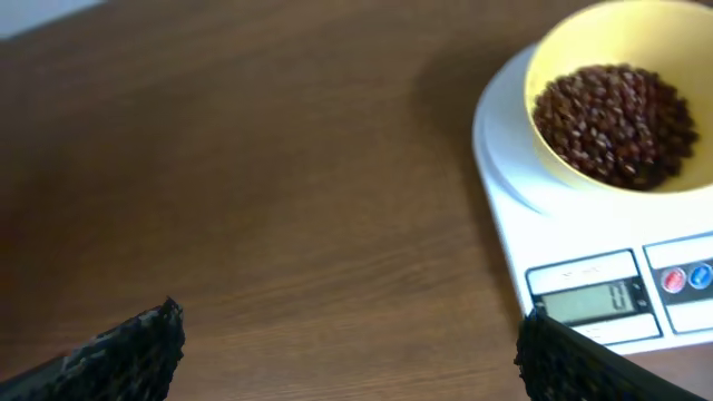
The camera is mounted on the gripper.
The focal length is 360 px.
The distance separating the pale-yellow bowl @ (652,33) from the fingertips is 257mm.
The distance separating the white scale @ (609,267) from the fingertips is 213mm.
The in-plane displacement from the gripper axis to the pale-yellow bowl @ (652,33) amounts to 180mm to the right and 68mm up.
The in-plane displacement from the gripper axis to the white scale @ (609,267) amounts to 164mm to the right and 68mm down.
